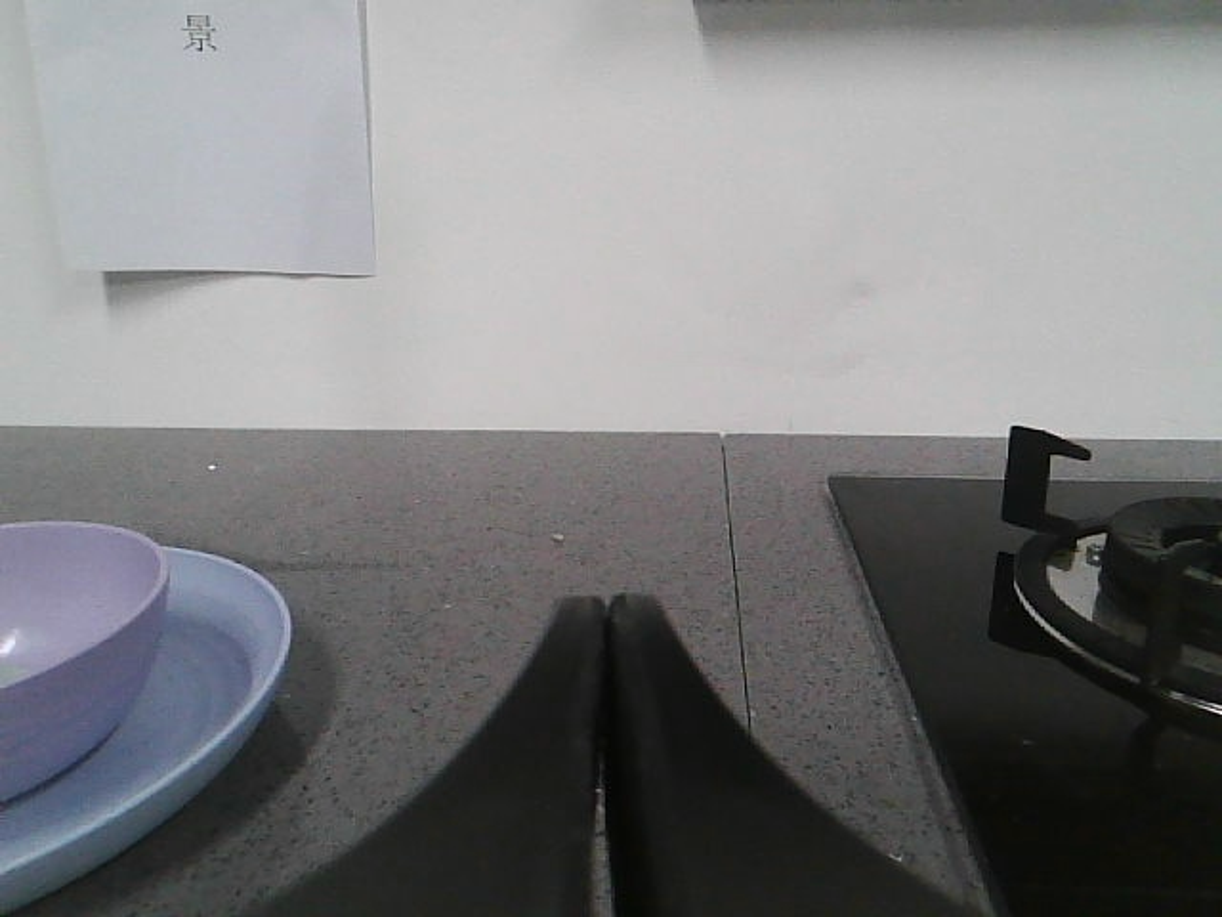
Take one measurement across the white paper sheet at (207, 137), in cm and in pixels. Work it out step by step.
Physical span ~ 20.6 cm
Opposite edges: (46, 137), (367, 137)
Span in the image = 367 - 46 = 321 px
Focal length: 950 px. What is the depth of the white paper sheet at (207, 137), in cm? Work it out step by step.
Depth = focal length * physical span / span in the image = 950 * 20.6 / 321 = 61.0 cm
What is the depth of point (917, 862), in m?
0.28
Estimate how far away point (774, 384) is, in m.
0.66
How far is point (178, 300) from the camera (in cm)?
67.8
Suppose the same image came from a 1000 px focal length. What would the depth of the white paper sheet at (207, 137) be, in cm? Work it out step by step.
Depth = focal length * physical span / span in the image = 1000 * 20.6 / 321 = 64.2 cm
